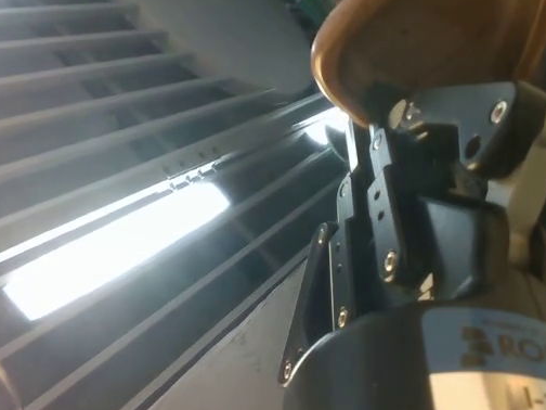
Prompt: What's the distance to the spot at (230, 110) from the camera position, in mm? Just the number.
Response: 3478

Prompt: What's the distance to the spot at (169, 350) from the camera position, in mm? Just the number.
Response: 2325

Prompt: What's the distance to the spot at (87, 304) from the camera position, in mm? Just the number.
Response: 2085

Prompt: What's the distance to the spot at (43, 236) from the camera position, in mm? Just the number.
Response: 2110

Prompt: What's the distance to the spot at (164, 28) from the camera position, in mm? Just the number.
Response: 3466

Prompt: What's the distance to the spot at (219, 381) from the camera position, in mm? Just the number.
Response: 2322

